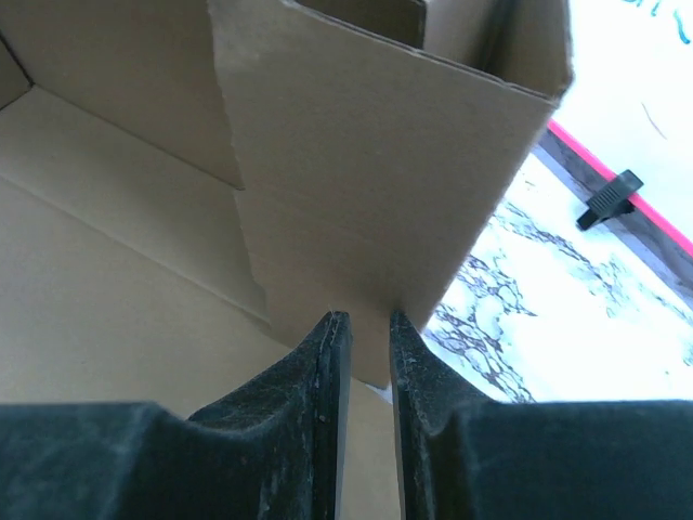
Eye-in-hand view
- What's the distance to the spot at (38, 289) from the camera position? Roughly is fine.
- roughly 233 mm
- What's the camera depth reading for the spot at (508, 142)? Roughly is fine.
- roughly 76 mm
- How far is the spot at (301, 78) from where the picture was taken? Roughly is fine.
- roughly 87 mm
- What's the range from the camera to the spot at (246, 67)? Roughly is fine.
- roughly 90 mm
- Say the depth of the spot at (113, 231). Roughly is fine.
- roughly 254 mm
- Checking: how far is the spot at (234, 347) from my camera right now? Roughly is fine.
- roughly 225 mm
- distance camera the spot at (677, 287)
Roughly is fine.
- roughly 264 mm
